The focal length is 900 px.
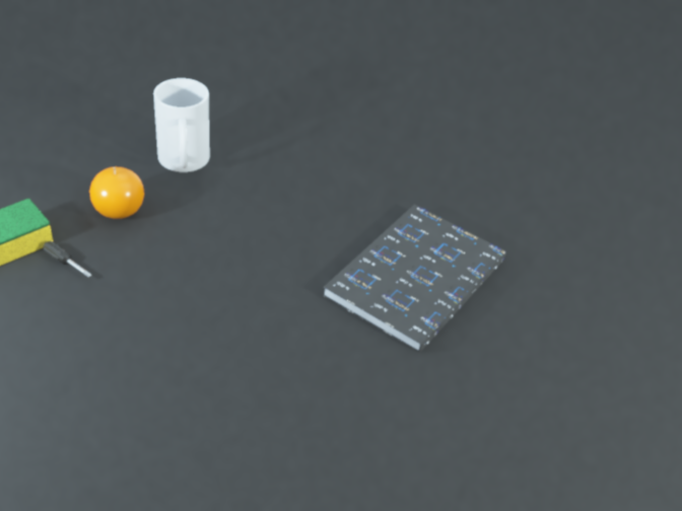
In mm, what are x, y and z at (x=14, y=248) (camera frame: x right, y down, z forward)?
(-399, -8, 1098)

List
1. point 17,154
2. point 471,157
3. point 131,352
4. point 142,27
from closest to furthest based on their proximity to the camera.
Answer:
point 131,352 < point 17,154 < point 471,157 < point 142,27

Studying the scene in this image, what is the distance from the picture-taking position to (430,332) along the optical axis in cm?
106.2

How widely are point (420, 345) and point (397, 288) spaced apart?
0.09m

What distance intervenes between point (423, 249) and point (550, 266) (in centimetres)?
17.0

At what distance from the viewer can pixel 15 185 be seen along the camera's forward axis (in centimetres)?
121.1

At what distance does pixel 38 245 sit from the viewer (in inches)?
44.09

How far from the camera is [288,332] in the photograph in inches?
41.86

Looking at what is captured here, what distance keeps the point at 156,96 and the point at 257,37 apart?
388 mm

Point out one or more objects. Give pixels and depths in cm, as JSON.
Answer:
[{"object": "mug", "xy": [182, 124], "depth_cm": 118.8}, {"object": "book", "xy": [414, 277], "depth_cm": 112.7}, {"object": "sponge", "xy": [7, 233], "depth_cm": 108.9}, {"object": "screwdriver", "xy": [62, 256], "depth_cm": 110.2}]

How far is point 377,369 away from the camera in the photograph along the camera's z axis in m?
1.03

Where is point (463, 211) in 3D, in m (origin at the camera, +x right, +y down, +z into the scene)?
(0.169, -0.061, 1.251)

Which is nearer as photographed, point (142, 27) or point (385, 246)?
point (385, 246)

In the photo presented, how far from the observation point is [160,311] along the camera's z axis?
106.9 cm

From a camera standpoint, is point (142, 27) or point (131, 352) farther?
point (142, 27)

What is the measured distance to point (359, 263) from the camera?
3.729 ft

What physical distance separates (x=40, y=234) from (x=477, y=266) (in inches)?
21.60

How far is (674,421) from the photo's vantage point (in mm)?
1017
